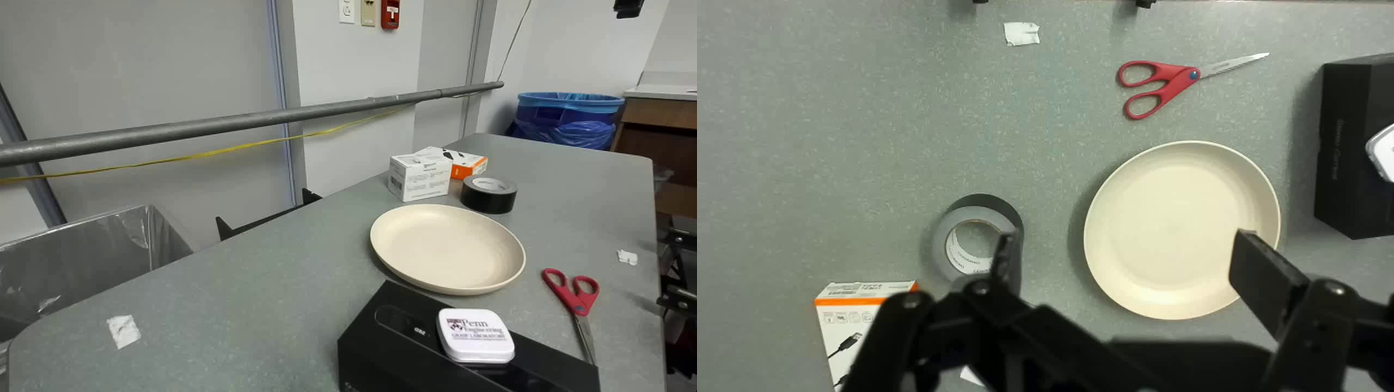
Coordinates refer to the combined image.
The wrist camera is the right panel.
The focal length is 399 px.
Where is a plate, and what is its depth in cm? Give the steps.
Location: (1176, 217)
Edges: (1120, 306), (1238, 151)
Span in pixels = sqrt((1238 - 1120)^2 + (306 - 151)^2) = 195 px
Actual span: about 25.5 cm
Distance = focal length * actual span / span in pixels = 399 * 25.5 / 195 = 52.2 cm
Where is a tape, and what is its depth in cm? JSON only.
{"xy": [943, 243], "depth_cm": 50.8}
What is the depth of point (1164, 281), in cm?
57.4
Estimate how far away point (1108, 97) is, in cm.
50.1
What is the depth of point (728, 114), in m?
0.513
